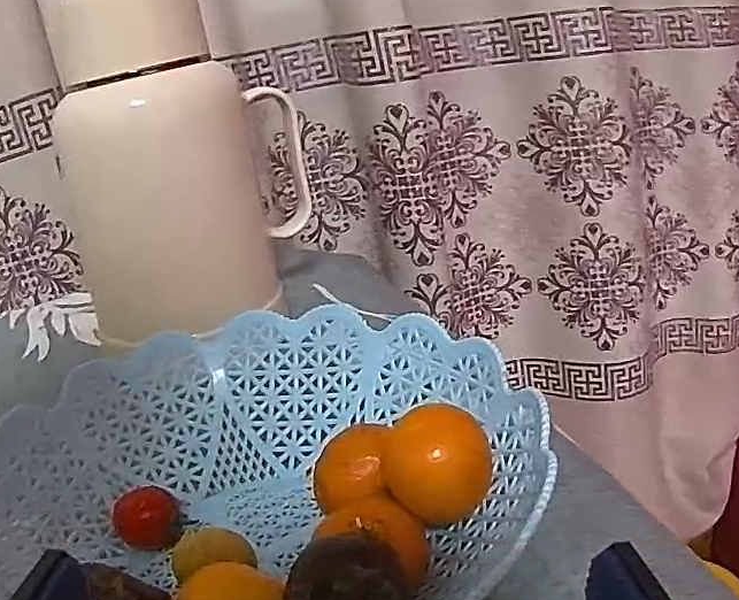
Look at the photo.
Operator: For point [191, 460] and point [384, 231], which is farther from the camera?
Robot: point [384, 231]
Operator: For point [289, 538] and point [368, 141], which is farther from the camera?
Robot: point [368, 141]
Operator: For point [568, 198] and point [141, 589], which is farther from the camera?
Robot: point [568, 198]
